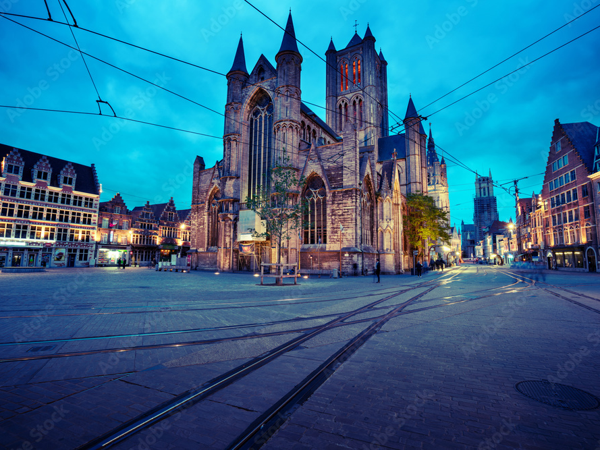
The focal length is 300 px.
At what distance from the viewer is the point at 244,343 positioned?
16.4ft

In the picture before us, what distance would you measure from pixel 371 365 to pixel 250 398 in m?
1.67

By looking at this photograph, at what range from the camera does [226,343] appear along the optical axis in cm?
495

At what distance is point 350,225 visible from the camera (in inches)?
1005

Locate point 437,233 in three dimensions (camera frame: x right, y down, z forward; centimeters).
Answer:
(1645, 95, 3563)

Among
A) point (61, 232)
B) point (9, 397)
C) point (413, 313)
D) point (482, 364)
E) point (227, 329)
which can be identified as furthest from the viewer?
point (61, 232)

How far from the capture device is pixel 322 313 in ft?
24.9

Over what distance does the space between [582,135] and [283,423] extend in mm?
45096

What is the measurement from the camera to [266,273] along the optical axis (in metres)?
27.9

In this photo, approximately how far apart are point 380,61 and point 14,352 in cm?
5949

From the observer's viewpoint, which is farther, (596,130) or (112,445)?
(596,130)

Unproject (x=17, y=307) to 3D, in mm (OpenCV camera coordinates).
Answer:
(-7341, 2160, 8128)

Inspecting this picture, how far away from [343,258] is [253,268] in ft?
33.6

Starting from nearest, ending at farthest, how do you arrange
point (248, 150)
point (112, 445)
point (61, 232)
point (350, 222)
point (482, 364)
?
point (112, 445)
point (482, 364)
point (350, 222)
point (248, 150)
point (61, 232)

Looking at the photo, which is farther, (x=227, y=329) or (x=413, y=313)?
(x=413, y=313)

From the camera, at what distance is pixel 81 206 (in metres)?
42.3

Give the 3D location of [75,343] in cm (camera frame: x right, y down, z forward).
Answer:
(-361, 191, 499)

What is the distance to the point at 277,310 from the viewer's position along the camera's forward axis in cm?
813

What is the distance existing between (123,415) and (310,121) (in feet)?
116

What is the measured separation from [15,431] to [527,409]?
4236 millimetres

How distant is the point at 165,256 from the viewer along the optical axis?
55028mm

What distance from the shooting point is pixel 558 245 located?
35.4m

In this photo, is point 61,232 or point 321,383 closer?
point 321,383
